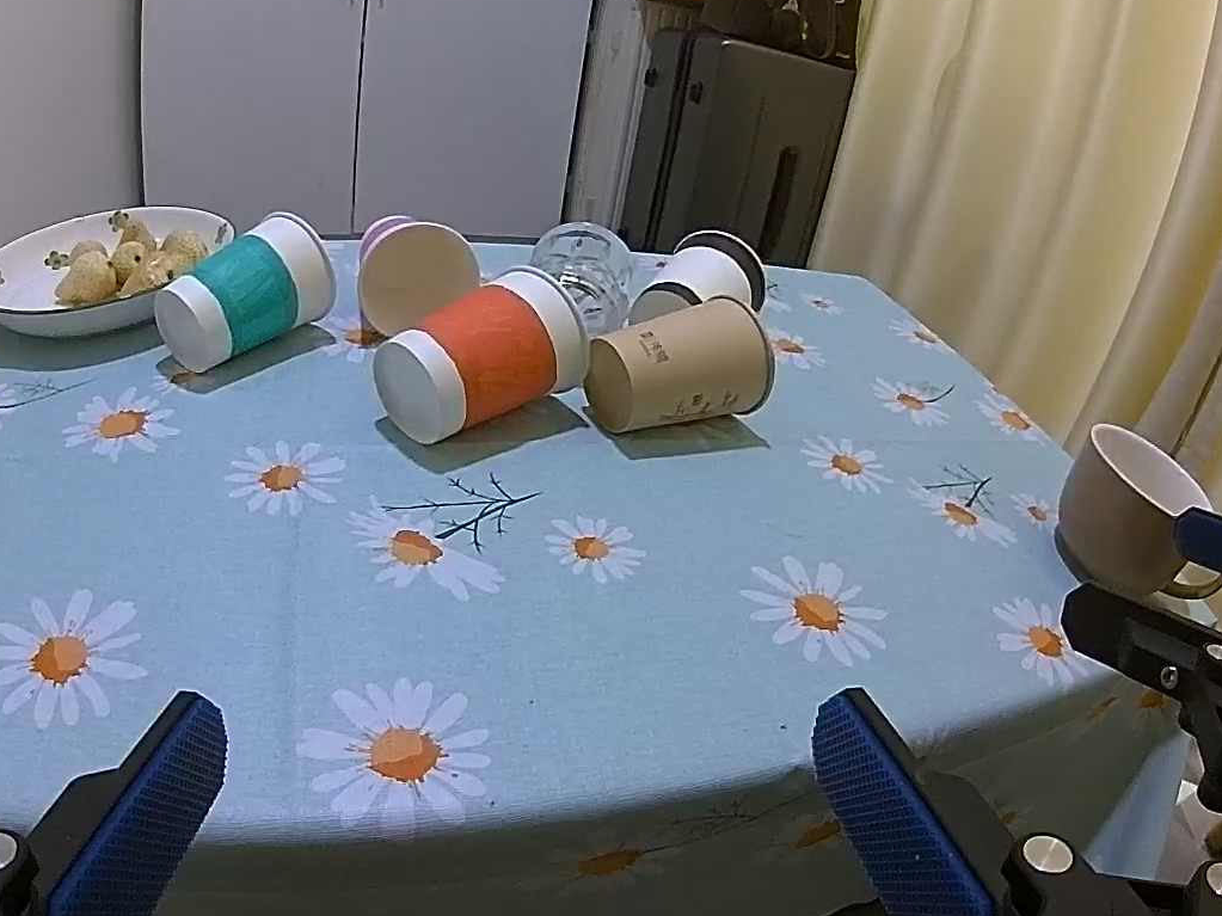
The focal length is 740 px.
Input: Jaw opening for the paper cup located at [702, 361] in millimetres?
Output: 58mm
Input: The beige mug located at [1121, 500] to the paper cup located at [702, 361], how far in millimetres?
Output: 253mm
